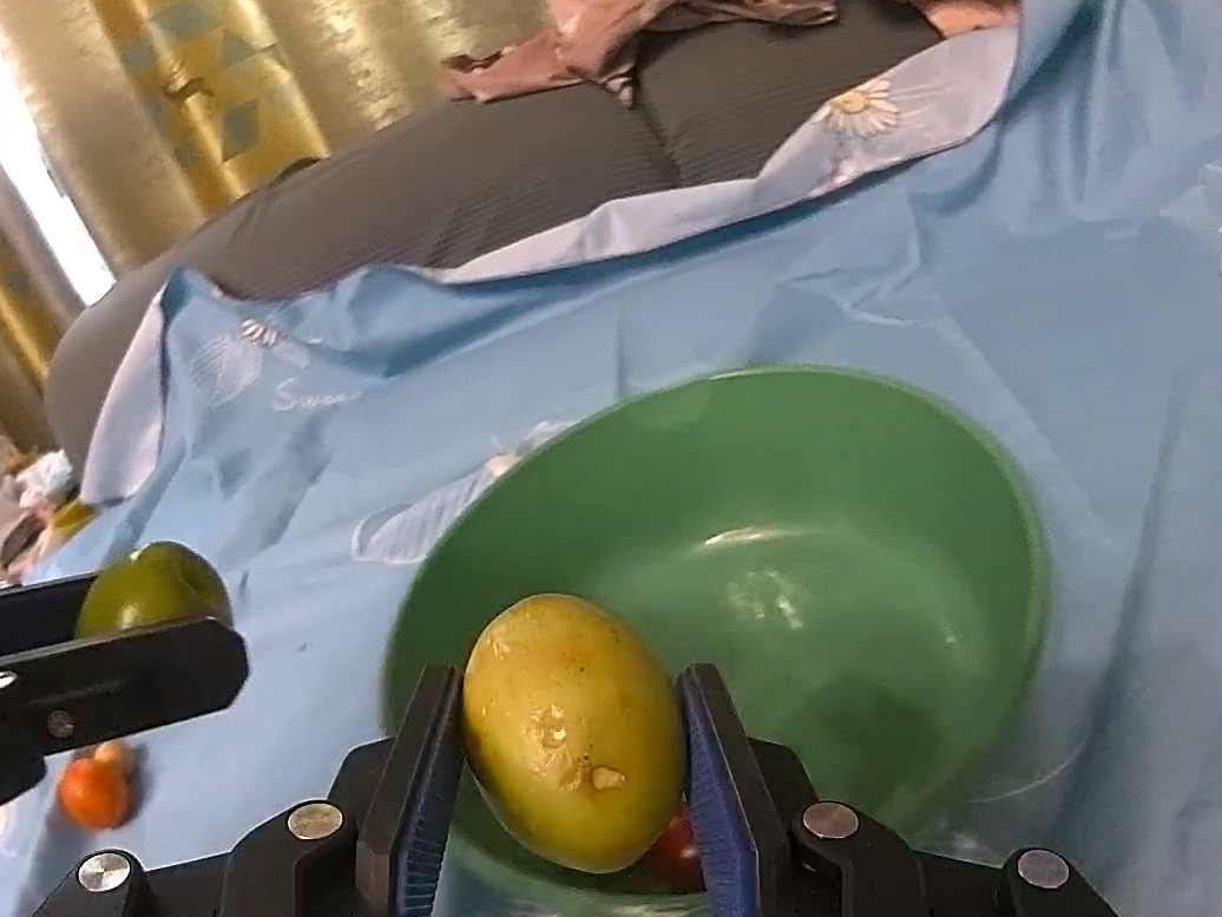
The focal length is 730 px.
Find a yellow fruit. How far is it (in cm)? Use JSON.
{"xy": [572, 718], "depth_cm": 9.8}
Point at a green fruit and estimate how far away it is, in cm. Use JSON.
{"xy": [159, 584], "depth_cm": 12.1}
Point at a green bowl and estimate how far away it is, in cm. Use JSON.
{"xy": [821, 536], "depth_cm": 27.6}
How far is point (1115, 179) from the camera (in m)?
0.392
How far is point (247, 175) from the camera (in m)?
0.954
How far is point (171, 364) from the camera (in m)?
0.645
